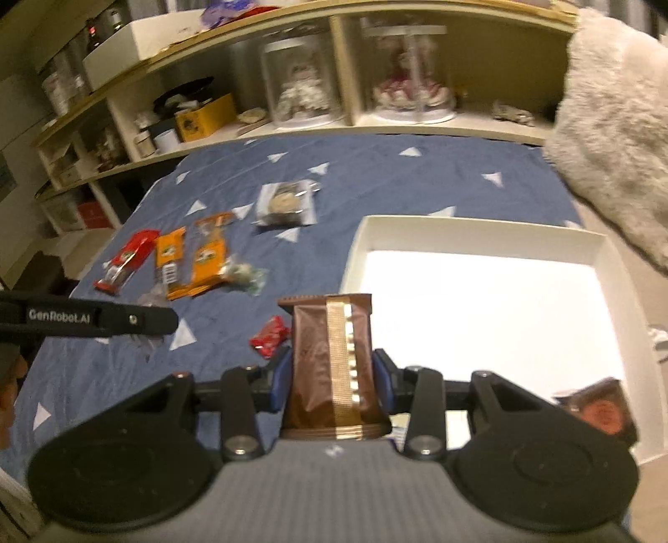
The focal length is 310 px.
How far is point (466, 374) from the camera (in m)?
0.26
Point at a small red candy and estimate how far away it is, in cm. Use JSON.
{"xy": [269, 336], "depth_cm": 31.8}
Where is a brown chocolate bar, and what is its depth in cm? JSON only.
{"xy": [332, 368], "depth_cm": 12.4}
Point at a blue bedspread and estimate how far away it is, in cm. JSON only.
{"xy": [418, 196], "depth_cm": 43.5}
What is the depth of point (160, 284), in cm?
37.7
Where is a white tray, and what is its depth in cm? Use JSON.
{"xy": [480, 238], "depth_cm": 33.8}
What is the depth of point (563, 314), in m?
0.28
